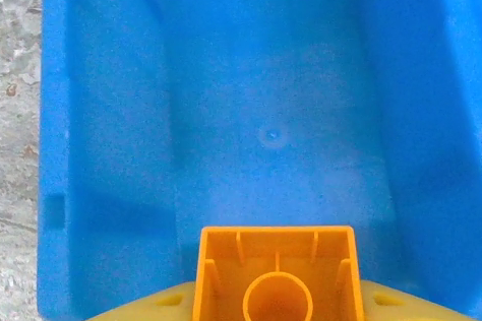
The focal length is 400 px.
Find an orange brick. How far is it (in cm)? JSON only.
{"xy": [245, 257], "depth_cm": 9.4}
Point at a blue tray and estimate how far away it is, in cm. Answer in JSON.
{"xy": [448, 115], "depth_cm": 14.1}
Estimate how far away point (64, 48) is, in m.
0.14
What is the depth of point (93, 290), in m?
0.14
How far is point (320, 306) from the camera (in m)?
0.09
